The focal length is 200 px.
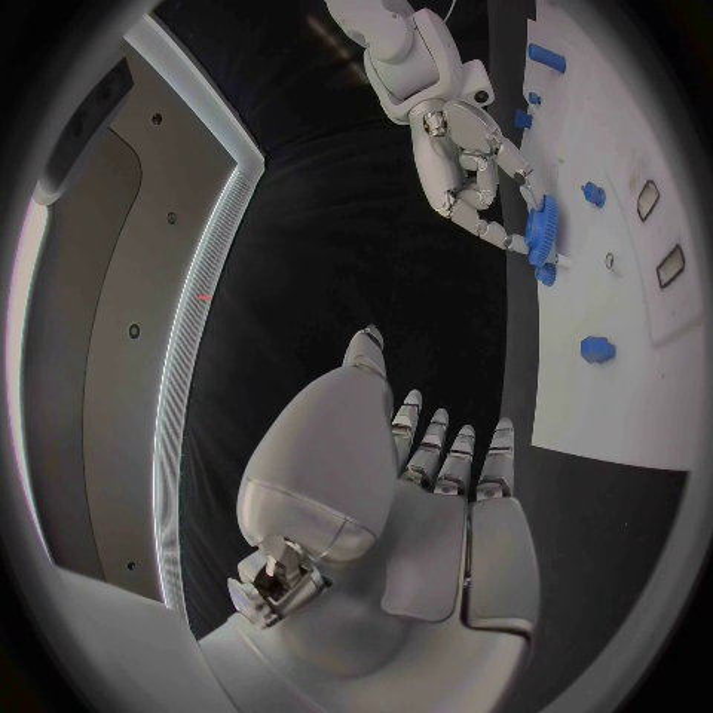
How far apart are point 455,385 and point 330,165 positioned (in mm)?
1188

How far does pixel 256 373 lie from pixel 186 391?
2.462ft

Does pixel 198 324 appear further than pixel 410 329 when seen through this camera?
Yes

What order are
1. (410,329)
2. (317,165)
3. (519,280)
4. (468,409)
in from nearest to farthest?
(519,280) → (468,409) → (410,329) → (317,165)

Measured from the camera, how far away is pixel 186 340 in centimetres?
105.1

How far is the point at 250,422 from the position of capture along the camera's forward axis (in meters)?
0.791

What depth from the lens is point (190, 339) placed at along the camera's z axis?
3.524 feet

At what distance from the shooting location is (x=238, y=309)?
39.36 inches

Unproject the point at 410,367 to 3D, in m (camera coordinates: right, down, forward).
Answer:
(0.149, 0.026, 0.595)

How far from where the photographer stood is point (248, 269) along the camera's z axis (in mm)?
1048

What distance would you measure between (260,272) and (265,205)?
0.540 meters

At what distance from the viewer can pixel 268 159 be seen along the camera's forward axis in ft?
4.713

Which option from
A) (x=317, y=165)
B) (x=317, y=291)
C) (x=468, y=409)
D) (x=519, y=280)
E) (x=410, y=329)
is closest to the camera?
(x=519, y=280)

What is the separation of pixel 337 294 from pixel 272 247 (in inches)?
22.30

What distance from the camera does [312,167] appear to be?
1074 mm

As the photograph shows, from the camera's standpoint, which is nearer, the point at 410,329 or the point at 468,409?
the point at 468,409

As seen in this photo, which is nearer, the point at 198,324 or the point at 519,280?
the point at 519,280

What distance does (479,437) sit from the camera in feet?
1.584

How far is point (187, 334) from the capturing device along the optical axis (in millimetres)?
1057

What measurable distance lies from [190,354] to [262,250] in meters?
0.753

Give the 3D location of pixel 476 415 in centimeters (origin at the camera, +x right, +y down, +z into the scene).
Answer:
(31.8, 12.9, 49.5)

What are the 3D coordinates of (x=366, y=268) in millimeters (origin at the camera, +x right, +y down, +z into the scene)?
(19, -270, 735)

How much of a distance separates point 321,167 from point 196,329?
46.82 inches
